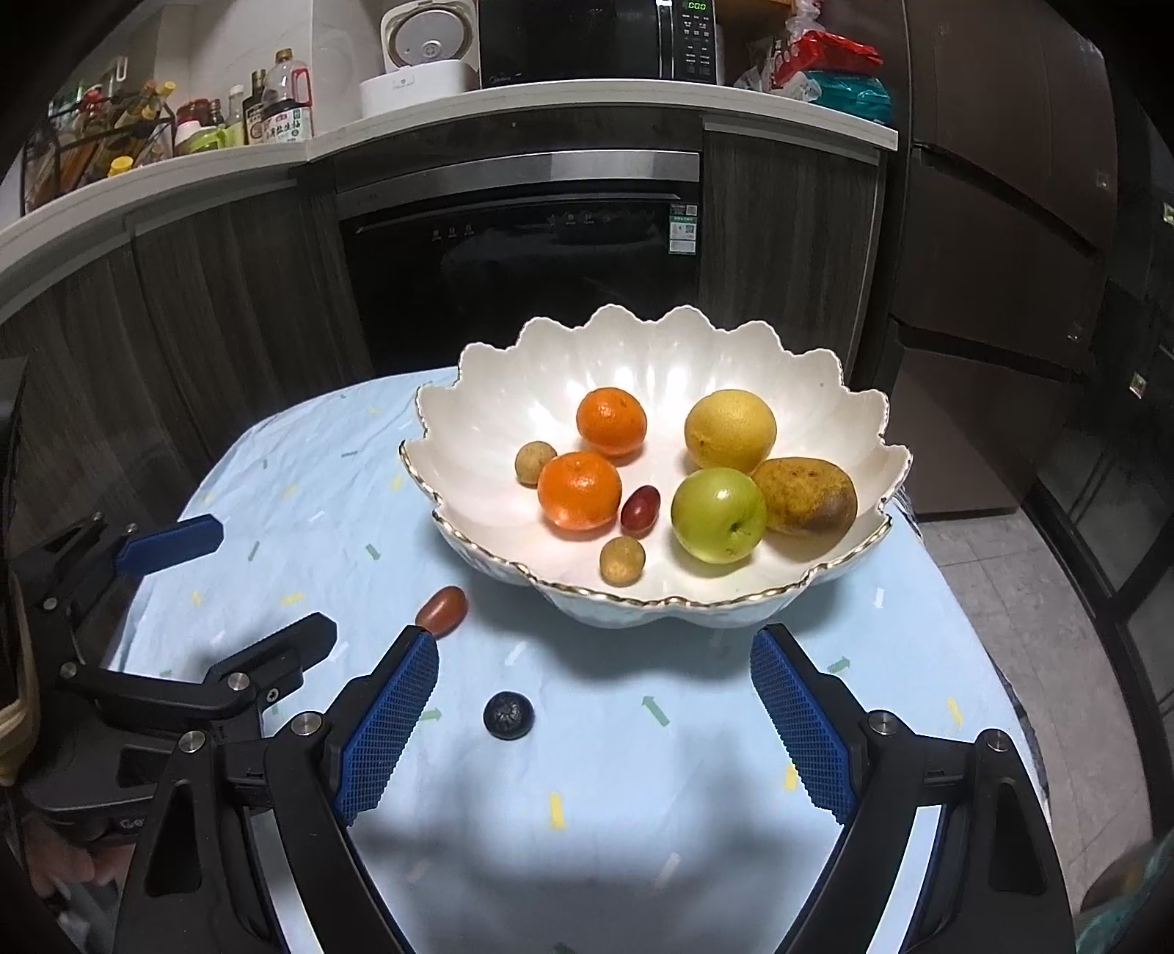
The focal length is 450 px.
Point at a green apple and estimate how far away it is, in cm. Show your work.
Location: (719, 508)
Edge pixels: (671, 515), (767, 515)
Span in pixels = 767 - 671 = 96 px
Physical span ≈ 4.7 cm
Depth = focal length × physical span / span in pixels = 450 × 4.7 / 96 = 22.0 cm
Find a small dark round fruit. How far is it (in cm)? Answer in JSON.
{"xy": [637, 514], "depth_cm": 24.0}
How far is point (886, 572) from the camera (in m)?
0.219
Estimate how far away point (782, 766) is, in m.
0.154
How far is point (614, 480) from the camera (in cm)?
23.9
